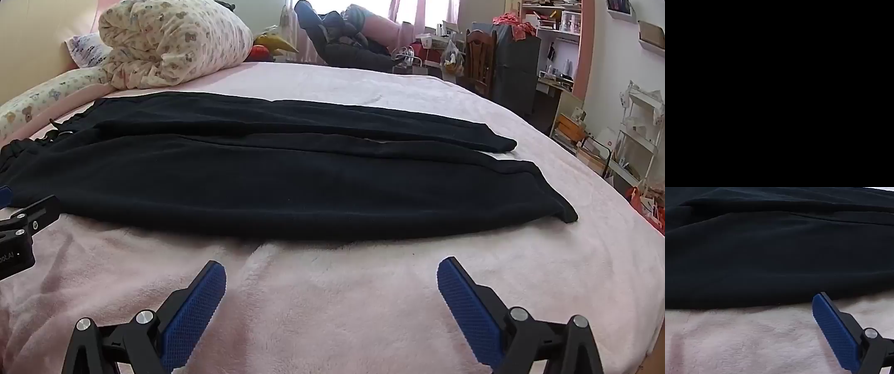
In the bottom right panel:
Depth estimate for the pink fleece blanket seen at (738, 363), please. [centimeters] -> Depth: 11.2 cm.
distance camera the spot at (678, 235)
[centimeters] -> 19.3 cm or so.
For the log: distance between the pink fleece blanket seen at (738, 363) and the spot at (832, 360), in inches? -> I get 2.5 in.
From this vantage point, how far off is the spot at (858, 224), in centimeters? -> Looks like 27.7 cm.
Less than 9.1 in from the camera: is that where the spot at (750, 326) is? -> yes
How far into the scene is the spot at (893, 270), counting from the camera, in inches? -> About 7.2 in from the camera.
